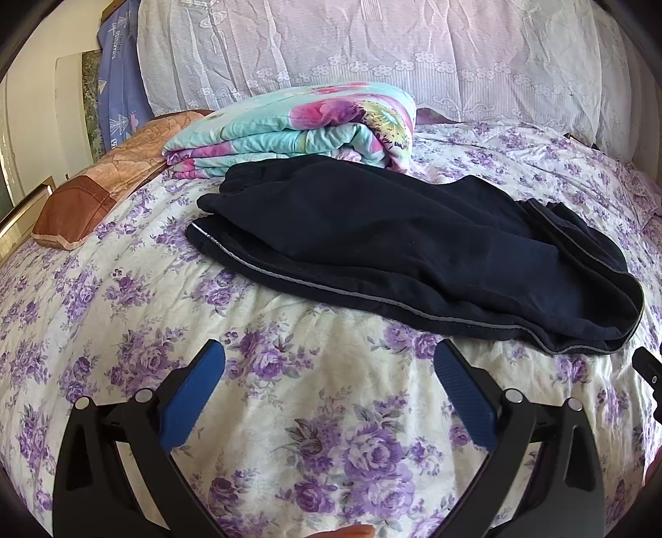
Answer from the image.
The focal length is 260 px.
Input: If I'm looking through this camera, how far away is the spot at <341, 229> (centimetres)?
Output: Somewhere near 20.8 cm.
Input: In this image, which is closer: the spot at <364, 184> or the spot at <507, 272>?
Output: I'd say the spot at <507, 272>.
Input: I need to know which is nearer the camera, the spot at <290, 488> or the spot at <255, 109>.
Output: The spot at <290, 488>.
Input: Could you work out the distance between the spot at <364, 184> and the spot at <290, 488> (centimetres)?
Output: About 23.3 cm.
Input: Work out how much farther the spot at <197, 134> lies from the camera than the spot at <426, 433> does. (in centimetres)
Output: 25.2 cm farther.
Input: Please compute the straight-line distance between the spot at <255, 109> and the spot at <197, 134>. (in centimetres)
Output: Roughly 11.1 cm.
